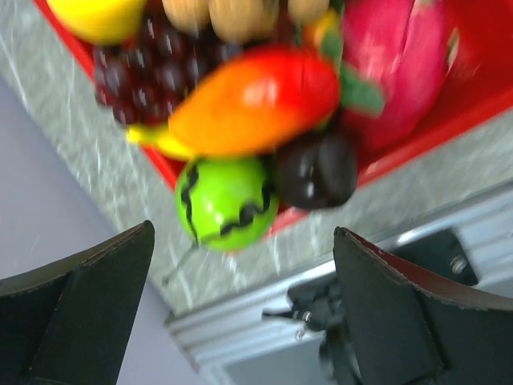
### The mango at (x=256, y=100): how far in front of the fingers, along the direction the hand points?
7.0 centimeters

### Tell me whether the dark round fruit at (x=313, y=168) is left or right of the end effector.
right

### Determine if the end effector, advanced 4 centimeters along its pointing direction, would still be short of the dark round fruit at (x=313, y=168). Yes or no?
yes

